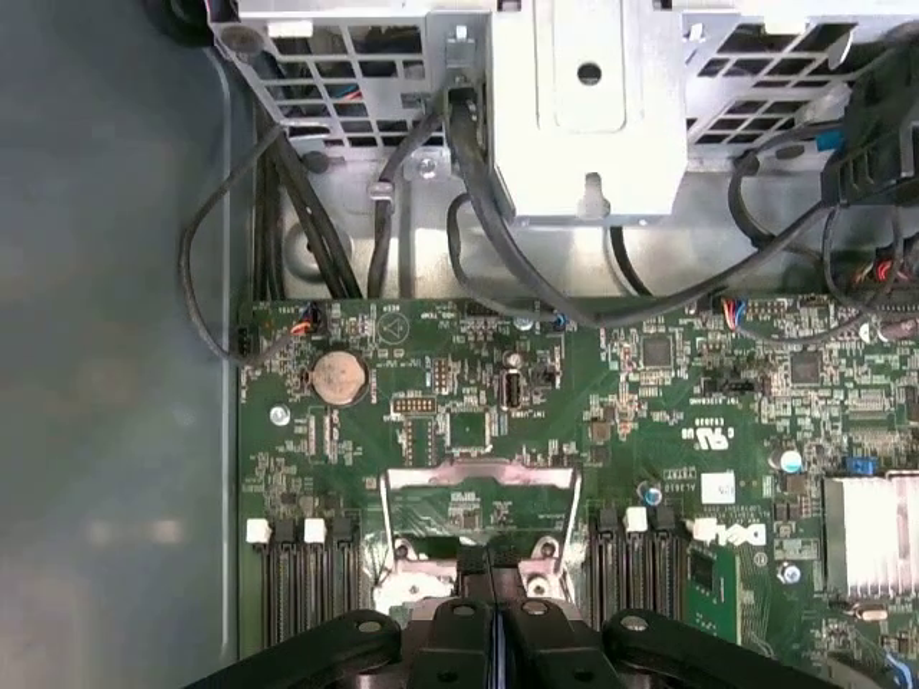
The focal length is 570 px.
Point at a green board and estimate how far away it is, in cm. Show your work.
Pixel: (445, 391)
Edges: (238, 473), (824, 491)
Span in the image = √((824 − 238)² + (491 − 473)²) = 586 px
Real span ≈ 22.6 cm
Distance from the camera = focal length × real span / span in the image = 570 × 22.6 / 586 = 22.0 cm
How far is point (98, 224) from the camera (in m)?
0.136
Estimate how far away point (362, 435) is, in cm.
21.8
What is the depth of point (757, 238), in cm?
21.1
